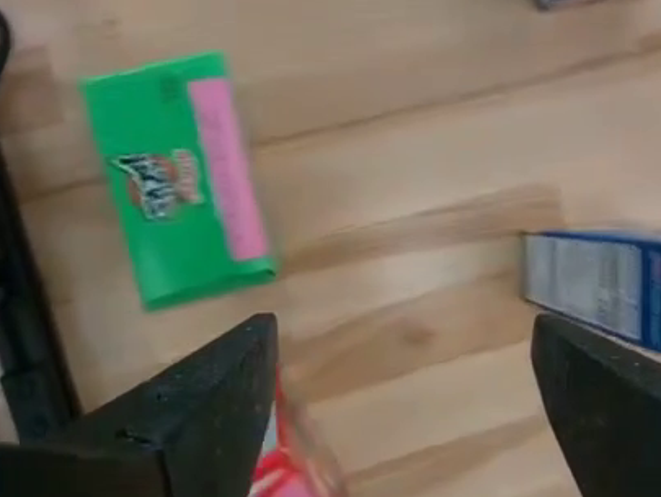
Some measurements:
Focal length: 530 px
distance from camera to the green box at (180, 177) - 6.1 inches.
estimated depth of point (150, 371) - 11.2 inches.
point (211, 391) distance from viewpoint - 2.9 inches.
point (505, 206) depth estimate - 11.6 inches.
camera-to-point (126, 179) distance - 6.1 inches.
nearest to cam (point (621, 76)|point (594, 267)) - Point (594, 267).
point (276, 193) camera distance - 11.1 inches.
